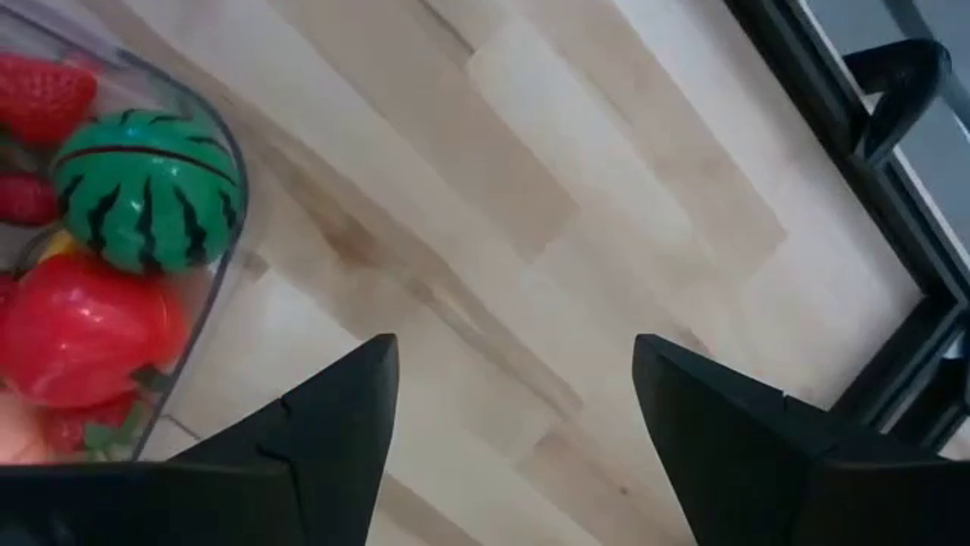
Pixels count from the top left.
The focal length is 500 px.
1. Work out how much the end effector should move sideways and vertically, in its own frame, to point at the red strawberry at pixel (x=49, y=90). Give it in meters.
Shift 0.175 meters to the left and 0.055 meters up.
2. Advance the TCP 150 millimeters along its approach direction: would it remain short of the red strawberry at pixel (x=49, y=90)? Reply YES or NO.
NO.
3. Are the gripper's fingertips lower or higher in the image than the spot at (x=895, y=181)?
In the image, the gripper's fingertips appear lower than the spot at (x=895, y=181).
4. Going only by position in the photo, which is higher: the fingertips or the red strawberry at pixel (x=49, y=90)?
The red strawberry at pixel (x=49, y=90) is higher in the photo.
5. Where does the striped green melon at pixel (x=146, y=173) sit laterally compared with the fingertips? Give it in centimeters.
I'd say 12.6 centimeters to the left.
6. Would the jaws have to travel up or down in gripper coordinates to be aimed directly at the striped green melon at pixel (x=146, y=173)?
You'd move up.
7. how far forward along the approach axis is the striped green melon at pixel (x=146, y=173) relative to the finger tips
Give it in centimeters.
Approx. 7.3 centimeters.
